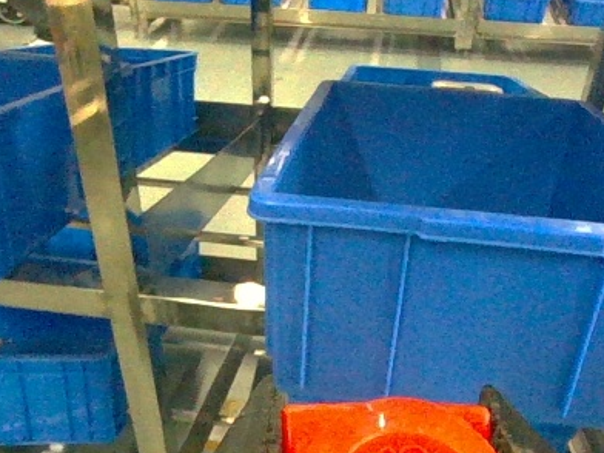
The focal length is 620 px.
distant one of the spot at pixel column 13, row 231, the spot at pixel column 557, row 177: the spot at pixel column 557, row 177
the spot at pixel column 429, row 373 depth: 18.5in
range to the spot at pixel column 94, row 3: 20.0in
the spot at pixel column 382, row 197 camera range: 35.8in
camera depth of the spot at pixel column 114, row 393: 38.5in
spatial distance the spot at pixel column 94, row 3 to the spot at pixel column 429, row 373: 15.6in
